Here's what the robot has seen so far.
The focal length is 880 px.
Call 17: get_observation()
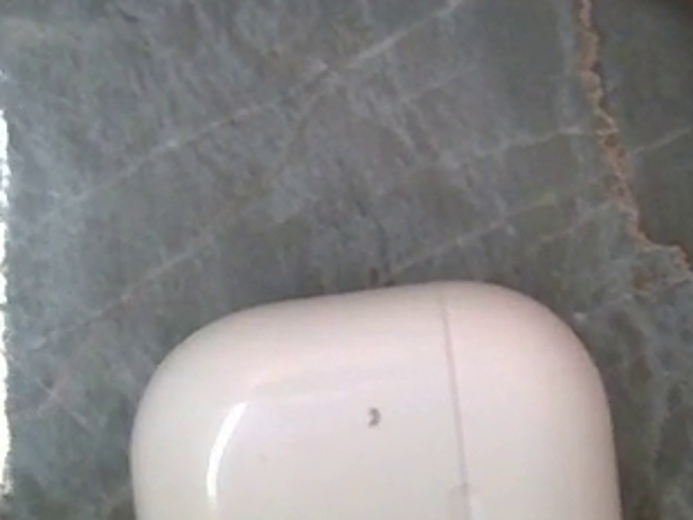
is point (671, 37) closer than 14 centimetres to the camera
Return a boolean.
true

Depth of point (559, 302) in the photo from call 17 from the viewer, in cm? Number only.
9.3

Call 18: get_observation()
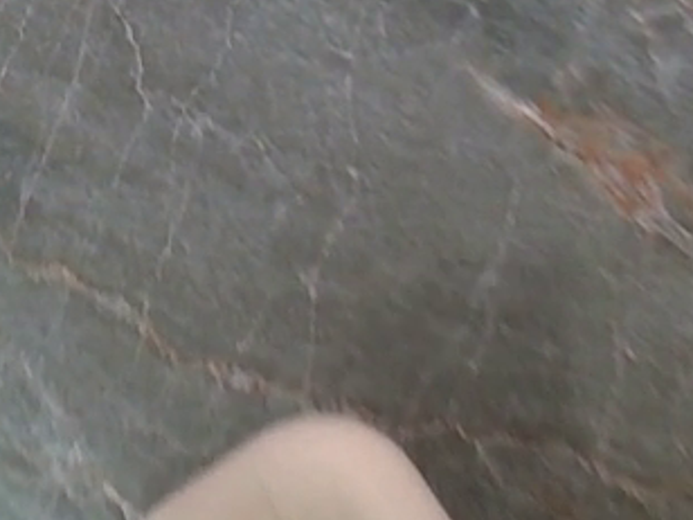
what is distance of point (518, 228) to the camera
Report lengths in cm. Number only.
12.1

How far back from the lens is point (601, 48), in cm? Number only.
12.2

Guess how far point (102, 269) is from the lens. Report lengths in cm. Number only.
12.9

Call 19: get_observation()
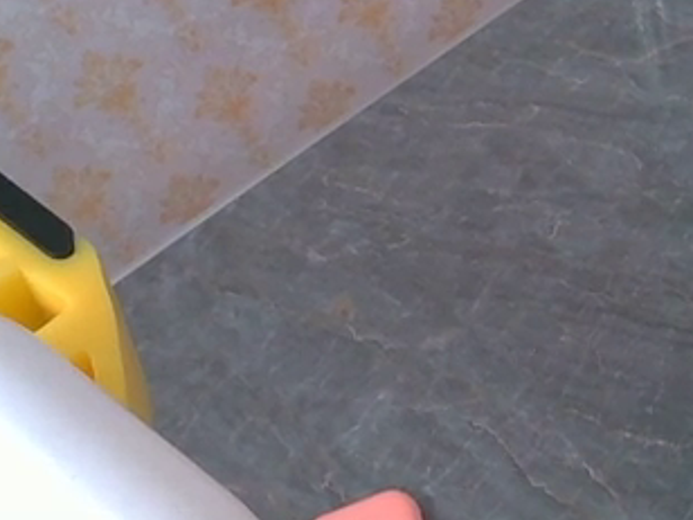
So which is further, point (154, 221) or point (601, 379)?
point (154, 221)

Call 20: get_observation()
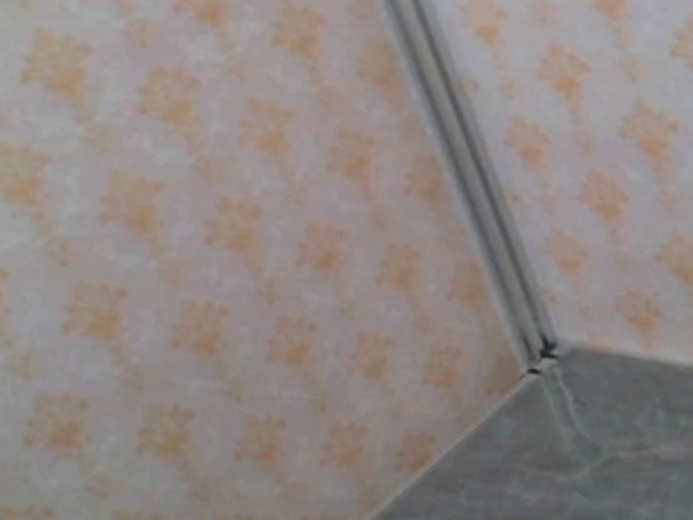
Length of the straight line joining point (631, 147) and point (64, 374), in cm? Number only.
51.9

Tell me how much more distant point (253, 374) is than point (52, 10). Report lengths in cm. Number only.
10.7

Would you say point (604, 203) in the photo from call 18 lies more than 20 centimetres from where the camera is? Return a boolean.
false

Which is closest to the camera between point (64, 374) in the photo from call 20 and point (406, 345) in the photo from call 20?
point (64, 374) in the photo from call 20

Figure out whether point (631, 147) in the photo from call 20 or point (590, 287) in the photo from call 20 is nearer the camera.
point (631, 147) in the photo from call 20

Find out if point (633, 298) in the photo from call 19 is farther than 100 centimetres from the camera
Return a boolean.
false

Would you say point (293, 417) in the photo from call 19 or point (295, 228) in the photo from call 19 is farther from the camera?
point (295, 228) in the photo from call 19

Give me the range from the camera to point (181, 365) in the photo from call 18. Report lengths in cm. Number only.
12.6

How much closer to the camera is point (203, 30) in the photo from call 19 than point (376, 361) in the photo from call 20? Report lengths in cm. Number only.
18.9

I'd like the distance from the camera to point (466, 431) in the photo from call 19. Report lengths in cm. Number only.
44.7

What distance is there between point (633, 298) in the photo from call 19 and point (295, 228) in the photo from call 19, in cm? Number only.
25.3

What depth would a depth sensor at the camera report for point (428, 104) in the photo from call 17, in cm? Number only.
9.4

